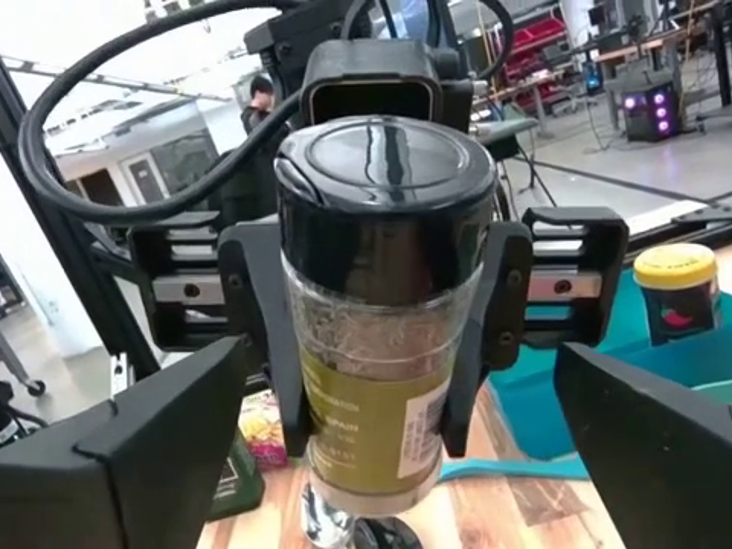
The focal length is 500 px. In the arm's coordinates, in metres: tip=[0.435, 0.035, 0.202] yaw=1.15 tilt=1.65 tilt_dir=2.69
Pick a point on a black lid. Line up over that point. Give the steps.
Black lid: at (385, 176)
Going straight down, the gripper lands at: (405, 361)
Error right in the image ≈ 0.009 m, ignoring height (the point only appears left of the landing spot because of the viewpoint)
Error up in the image ≈ -0.007 m, ignoring height (the point only appears above the landing spot because of the viewpoint)
Image right, in the arm's axes = (cos(yaw), sin(yaw)) = (cos(1.15), sin(1.15)) = (0.408, 0.913)
Image up, in the arm's axes = (-sin(yaw), cos(yaw)) = (-0.913, 0.408)
Move = error right × image right + error up × image up = 0.009 × (0.408, 0.913) + (-0.007) × (-0.913, 0.408) = (0.010, 0.005) m
Goal = tip + move = (0.435, 0.035) + (0.010, 0.005) = (0.445, 0.040) m
Distance to move = √(0.010² + 0.005²) = 0.011 m
Lined up already (within 0.02 m)? 0.011 < 0.02, so yes
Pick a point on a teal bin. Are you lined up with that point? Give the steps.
Teal bin: at (703, 359)
Going straight down, the gripper lands at: (405, 361)
Error right in the image ≈ 0.179 m
Error up in the image ≈ 0.207 m
Image right, in the arm's axes = (cos(yaw), sin(yaw)) = (cos(1.15), sin(1.15)) = (0.408, 0.913)
Image up, in the arm's axes = (-sin(yaw), cos(yaw)) = (-0.913, 0.408)
Move = error right × image right + error up × image up = 0.179 × (0.408, 0.913) + 0.207 × (-0.913, 0.408) = (-0.116, 0.248) m
Goal = tip + move = (0.435, 0.035) + (-0.116, 0.248) = (0.319, 0.283) m
Distance to move = √((-0.116)² + 0.248²) = 0.274 m
Lined up (within 0.02 m)? 0.274 ≥ 0.02, so no
